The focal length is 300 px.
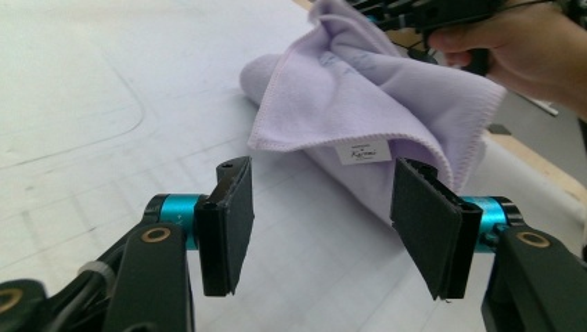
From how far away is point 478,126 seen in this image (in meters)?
0.168

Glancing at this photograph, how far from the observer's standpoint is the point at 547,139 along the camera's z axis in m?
2.183

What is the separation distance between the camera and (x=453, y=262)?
0.232 ft

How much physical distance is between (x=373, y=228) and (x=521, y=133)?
246.9cm

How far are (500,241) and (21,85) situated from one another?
0.877 ft

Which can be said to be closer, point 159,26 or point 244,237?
point 244,237

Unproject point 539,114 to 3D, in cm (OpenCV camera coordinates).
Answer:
(207.0, -43.9, 251.2)

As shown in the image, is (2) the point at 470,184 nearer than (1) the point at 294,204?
No

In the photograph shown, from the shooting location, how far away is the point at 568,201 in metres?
0.317

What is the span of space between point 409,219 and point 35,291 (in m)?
0.092

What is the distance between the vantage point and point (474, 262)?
21.3 cm

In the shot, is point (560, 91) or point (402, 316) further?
point (560, 91)

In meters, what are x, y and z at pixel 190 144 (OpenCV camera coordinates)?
(-0.070, -0.015, 0.205)

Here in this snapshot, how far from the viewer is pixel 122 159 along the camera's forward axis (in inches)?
7.08

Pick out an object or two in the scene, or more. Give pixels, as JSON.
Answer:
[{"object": "towel", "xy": [360, 97]}]

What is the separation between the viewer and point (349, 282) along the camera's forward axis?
0.170 meters

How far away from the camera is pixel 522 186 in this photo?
308 mm

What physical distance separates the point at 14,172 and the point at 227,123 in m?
0.127
